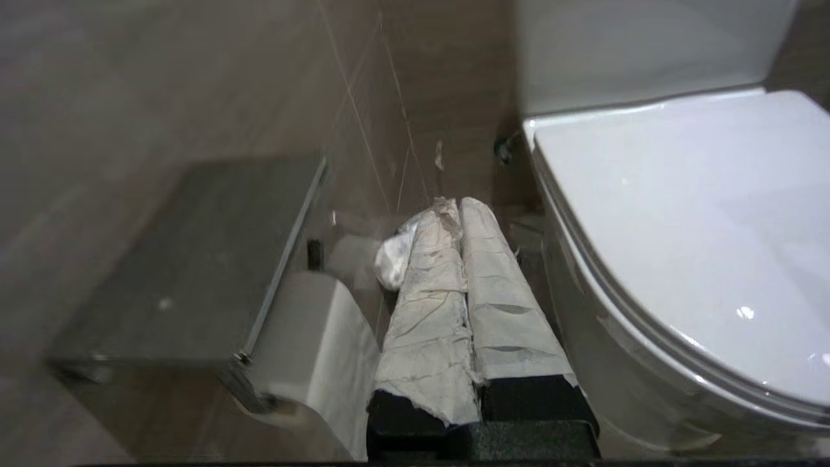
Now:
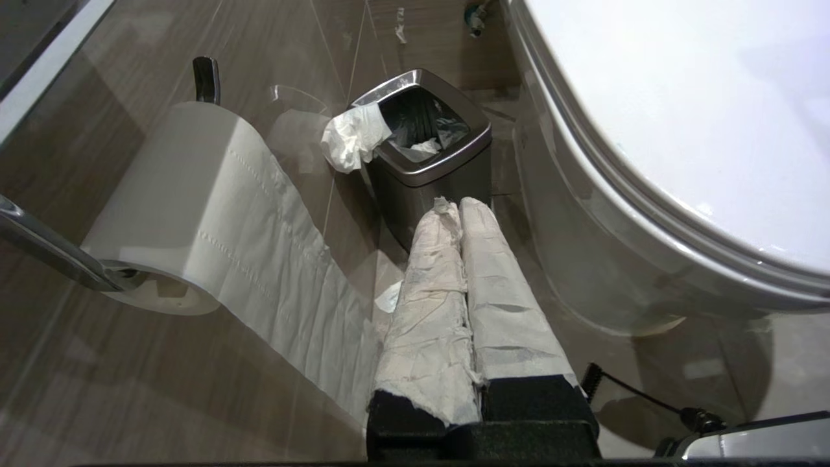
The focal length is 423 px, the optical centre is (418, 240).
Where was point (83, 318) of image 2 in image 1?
[218, 429]
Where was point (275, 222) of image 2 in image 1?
[356, 355]
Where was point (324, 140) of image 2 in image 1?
[377, 264]
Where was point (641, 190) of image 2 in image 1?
[650, 321]
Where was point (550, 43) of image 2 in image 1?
[566, 190]
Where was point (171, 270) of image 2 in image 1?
[299, 399]
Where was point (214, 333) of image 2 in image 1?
[293, 440]
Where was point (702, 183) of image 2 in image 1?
[701, 316]
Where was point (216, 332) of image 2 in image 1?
[294, 439]
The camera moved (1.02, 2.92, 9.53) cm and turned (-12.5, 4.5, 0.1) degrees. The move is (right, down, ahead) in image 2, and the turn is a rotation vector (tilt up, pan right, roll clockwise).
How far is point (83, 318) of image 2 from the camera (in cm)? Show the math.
Same point in image 1: (218, 429)
Lens distortion: small
Corrected for the turn = (218, 429) rotated by (12.5, -4.5, -0.1) degrees = (192, 332)
Disparity in x = 192 - 83 = 109 px
Pixels from centre = 192 - 418 = -226 px
Depth = (focal length * move right - pixels from centre * move ahead) / disparity = (423 * 1.02 - (-226) * 9.53) / 109 = (431.46 - (-2153.78)) / 109 = 2585.24 / 109 = 23.7 cm
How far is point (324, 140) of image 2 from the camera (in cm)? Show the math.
Same point in image 1: (377, 264)
Lens distortion: small
Corrected for the turn = (377, 264) rotated by (12.5, -4.5, -0.1) degrees = (342, 171)
Disparity in y = 171 - 140 = 31 px
Pixels from centre = 171 - 240 = -69 px
Depth = (focal length * move down - pixels from centre * move ahead) / disparity = (423 * 2.92 - (-69) * 9.53) / 31 = (1235.16 - (-657.57)) / 31 = 1892.73 / 31 = 61.1 cm
